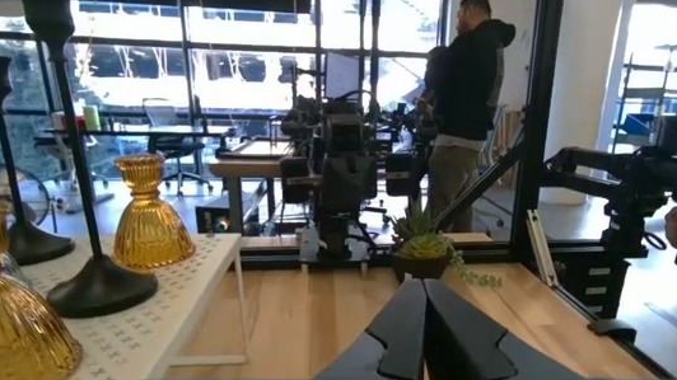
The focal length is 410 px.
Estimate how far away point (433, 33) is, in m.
3.88
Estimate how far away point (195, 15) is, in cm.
382.2
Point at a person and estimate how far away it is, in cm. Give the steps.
Pixel: (467, 73)
Opposite edges: (434, 100), (492, 114)
Size in the image = √((492 − 434)² + (114 − 100)²) = 60 px
Physical size ≈ 40.3 cm
Distance = focal length × physical size ÷ size in the image = 410 × 40.3 ÷ 60 = 275.4 cm
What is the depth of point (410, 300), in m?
0.09
